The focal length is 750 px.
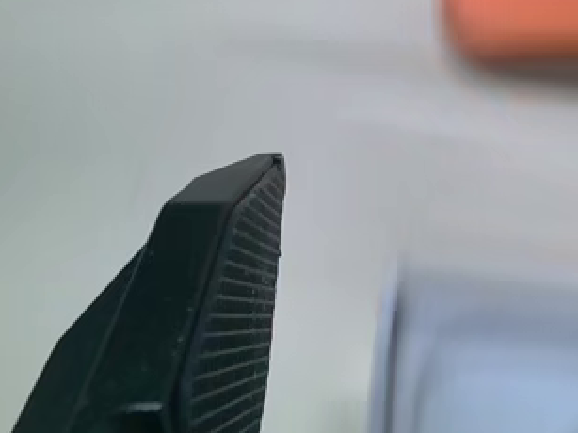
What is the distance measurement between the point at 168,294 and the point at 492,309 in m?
0.082

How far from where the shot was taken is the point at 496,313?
136mm

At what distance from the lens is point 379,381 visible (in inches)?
5.10

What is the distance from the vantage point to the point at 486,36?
17.1 cm

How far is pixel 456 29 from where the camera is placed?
0.573 ft

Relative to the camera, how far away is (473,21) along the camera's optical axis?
0.567 ft

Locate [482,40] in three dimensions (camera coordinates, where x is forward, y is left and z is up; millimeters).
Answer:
(172, -47, 42)

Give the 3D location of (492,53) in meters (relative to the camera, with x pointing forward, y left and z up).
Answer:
(0.172, -0.049, 0.039)

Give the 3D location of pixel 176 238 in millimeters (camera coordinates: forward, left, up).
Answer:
(76, 11, -2)

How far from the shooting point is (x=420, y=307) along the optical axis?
13.5cm

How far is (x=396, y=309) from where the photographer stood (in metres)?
0.135

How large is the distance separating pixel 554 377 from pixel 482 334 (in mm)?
15

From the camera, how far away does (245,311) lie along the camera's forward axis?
0.080 metres

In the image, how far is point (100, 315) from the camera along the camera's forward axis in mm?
71
